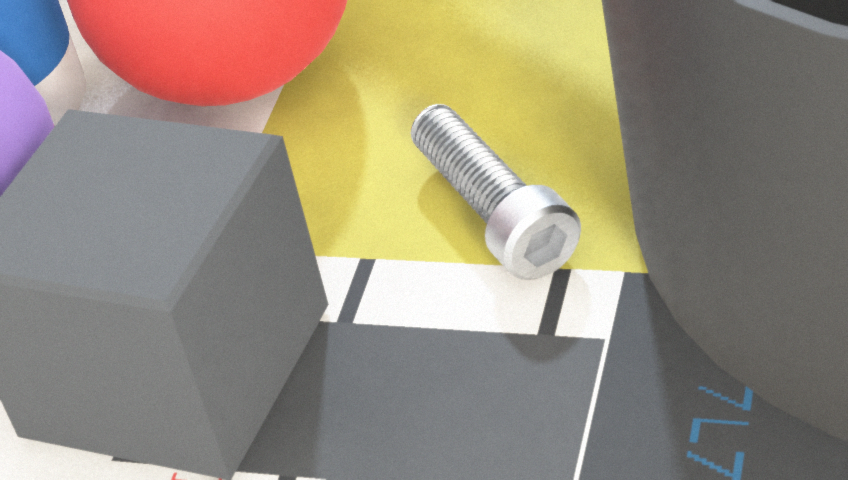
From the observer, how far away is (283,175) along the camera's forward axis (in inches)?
13.88

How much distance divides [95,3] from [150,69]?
19mm

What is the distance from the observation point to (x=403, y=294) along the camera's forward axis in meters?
0.382

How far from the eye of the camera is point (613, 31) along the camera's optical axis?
0.334 metres

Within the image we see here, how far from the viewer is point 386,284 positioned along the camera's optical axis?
38.5cm

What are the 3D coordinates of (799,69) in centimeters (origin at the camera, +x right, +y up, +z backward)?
(5.8, 2.6, -27.9)

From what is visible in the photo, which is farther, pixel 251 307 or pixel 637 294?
pixel 637 294

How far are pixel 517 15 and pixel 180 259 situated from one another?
0.153m

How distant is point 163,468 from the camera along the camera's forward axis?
1.168ft

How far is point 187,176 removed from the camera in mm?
343

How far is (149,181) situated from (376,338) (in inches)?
2.39

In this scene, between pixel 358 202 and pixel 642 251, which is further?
pixel 358 202

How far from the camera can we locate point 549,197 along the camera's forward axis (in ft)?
1.215

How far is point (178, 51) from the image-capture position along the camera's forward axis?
1.330 feet

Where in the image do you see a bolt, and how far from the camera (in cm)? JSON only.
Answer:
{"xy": [499, 196], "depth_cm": 37.8}

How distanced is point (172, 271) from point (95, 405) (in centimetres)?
4.0

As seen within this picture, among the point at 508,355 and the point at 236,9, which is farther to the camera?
the point at 236,9

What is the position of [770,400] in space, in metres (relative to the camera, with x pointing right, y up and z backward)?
(0.066, -0.031, -0.342)
